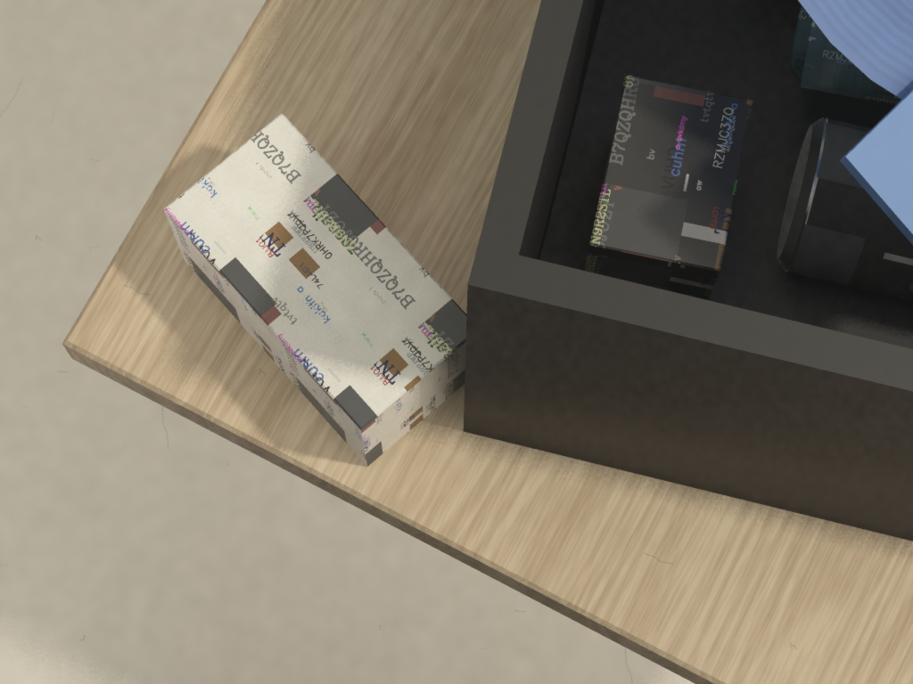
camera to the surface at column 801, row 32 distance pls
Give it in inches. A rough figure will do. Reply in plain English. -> Close to 35 inches.
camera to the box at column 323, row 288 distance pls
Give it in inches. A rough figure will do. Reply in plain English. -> Close to 34 inches.
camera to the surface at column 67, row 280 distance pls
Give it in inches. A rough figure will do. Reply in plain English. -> Close to 64 inches.
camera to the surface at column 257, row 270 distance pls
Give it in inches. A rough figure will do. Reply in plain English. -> Close to 34 inches.
